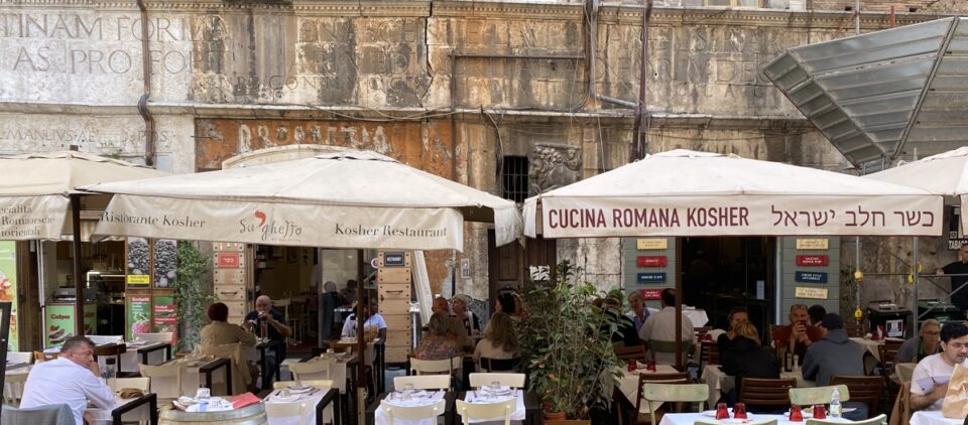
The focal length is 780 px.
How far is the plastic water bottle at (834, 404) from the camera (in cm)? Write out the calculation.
Edge pixels: (835, 387), (835, 417)
Real size ≈ 23.1 cm
Apparent size = 417 − 387 = 30 px
Depth = focal length × real size / apparent size = 780 × 23.1 / 30 = 600.6 cm
